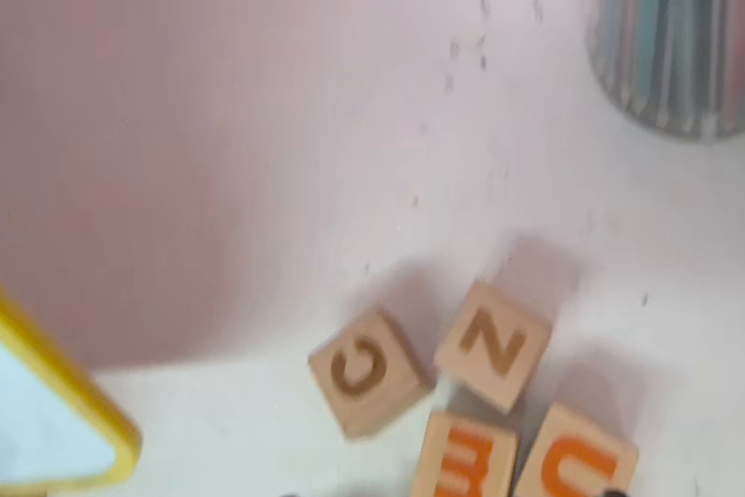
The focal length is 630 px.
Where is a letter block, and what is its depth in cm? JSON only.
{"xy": [470, 450], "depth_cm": 20.1}
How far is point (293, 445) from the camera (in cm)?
23.8
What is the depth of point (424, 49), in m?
0.29
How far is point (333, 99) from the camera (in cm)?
28.4
